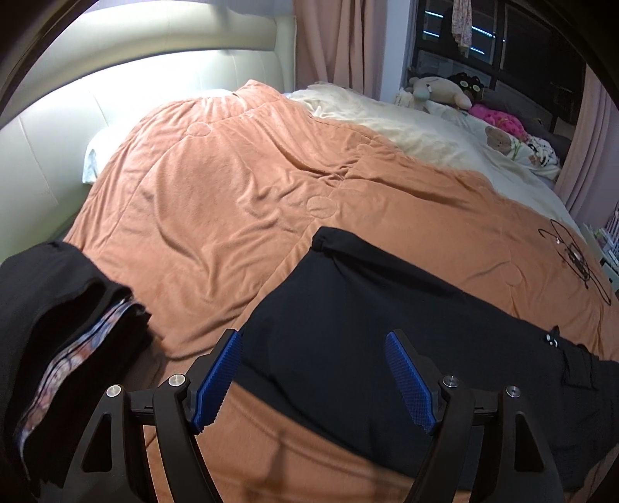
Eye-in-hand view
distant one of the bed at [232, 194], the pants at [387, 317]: The bed
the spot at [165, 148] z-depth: 33.6 cm
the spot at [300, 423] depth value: 17.9 cm
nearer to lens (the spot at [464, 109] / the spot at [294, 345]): The spot at [294, 345]
